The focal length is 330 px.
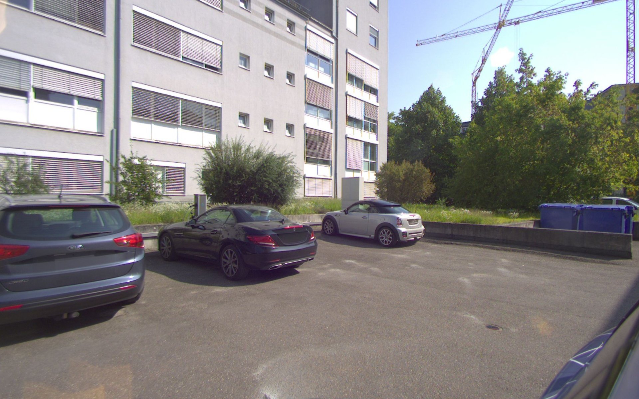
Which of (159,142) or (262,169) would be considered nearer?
(262,169)

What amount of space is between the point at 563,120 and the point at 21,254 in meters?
19.1

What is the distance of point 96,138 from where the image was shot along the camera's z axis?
498 inches

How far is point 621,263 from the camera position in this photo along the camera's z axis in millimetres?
7441

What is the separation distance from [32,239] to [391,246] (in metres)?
8.45

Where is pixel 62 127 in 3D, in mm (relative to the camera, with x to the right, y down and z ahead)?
(-9160, -2392, 11979)

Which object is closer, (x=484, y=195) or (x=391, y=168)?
(x=484, y=195)

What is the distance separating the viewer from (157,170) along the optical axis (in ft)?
40.3

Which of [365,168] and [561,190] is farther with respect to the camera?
[365,168]

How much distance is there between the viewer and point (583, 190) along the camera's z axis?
1636 centimetres

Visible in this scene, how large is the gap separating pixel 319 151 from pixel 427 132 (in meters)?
17.7

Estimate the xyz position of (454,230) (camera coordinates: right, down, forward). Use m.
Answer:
(4.67, 1.14, 11.11)

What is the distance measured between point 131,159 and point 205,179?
417 cm

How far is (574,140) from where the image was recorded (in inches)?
598

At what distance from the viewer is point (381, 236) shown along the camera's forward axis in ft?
33.4

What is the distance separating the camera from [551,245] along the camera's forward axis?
9028 millimetres

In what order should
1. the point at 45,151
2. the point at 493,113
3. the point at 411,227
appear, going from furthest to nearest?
the point at 493,113
the point at 45,151
the point at 411,227

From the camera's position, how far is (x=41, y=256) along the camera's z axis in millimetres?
3370

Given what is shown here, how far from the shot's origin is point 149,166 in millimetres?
14186

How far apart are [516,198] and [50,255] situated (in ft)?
63.2

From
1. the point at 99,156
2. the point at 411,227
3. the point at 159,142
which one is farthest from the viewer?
the point at 159,142

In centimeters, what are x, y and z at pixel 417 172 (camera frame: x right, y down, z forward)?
(663, -146, 2141)

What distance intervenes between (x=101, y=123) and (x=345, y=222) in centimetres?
1017
